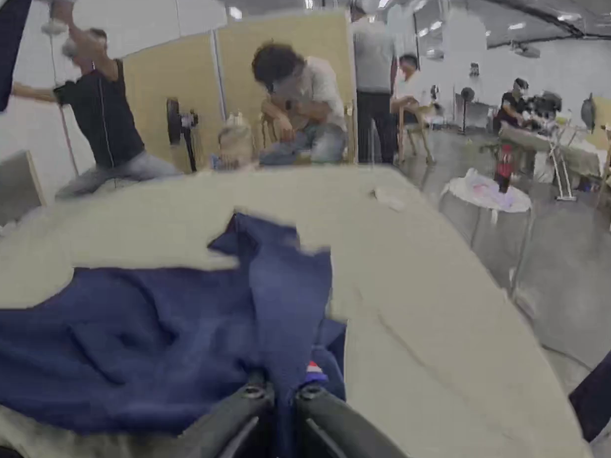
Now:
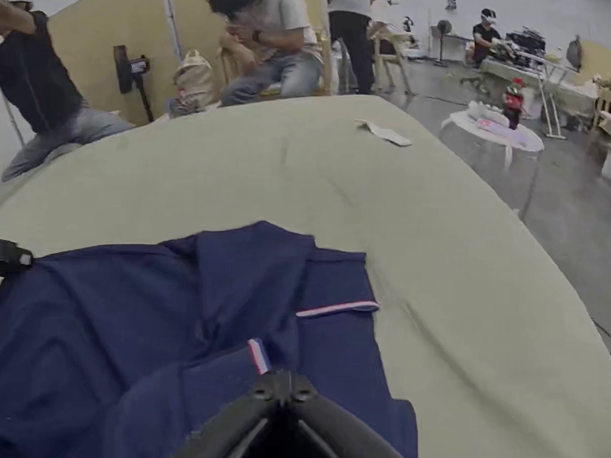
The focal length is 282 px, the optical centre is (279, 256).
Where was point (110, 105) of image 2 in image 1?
[161, 153]
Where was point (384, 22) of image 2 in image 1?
[409, 94]
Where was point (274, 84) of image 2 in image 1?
[305, 151]
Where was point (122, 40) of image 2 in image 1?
[175, 94]
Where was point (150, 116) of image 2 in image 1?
[193, 167]
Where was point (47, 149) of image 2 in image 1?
[102, 180]
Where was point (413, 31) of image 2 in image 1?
[438, 99]
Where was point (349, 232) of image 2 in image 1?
[345, 262]
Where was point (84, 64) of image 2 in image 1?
[139, 110]
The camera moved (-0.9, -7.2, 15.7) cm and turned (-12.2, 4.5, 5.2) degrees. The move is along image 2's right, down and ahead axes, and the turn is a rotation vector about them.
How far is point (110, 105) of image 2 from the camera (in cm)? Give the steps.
Match in image 1: (161, 153)
Lens distortion: too large to triangulate
Depth by eye ≈ 159.5 cm
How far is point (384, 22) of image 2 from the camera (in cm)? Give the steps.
Match in image 1: (409, 94)
Lens distortion: too large to triangulate
Depth by eye ≈ 208.7 cm
